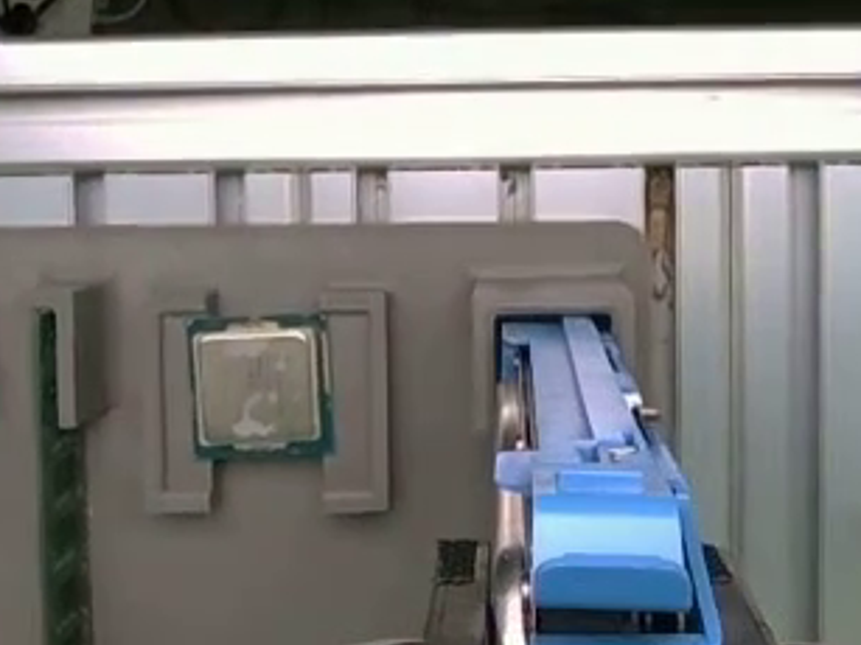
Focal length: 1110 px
| the processor chip at 256,368 width across | 3 cm |
| camera depth of the processor chip at 256,368 | 29 cm |
